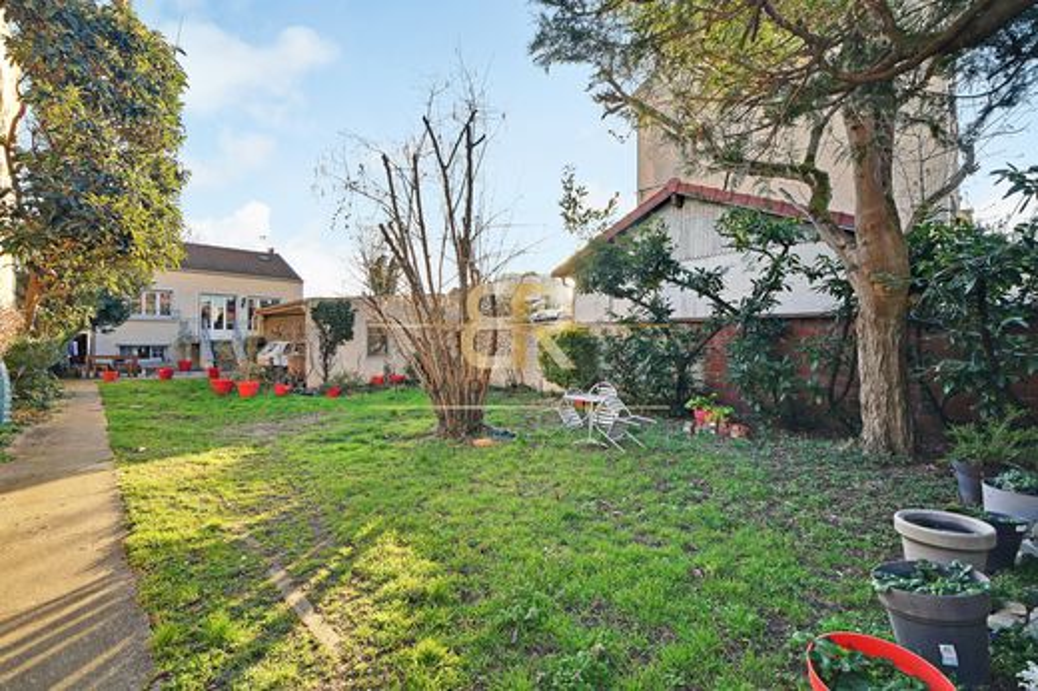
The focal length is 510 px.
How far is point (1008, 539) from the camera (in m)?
3.15
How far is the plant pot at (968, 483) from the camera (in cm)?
417.6
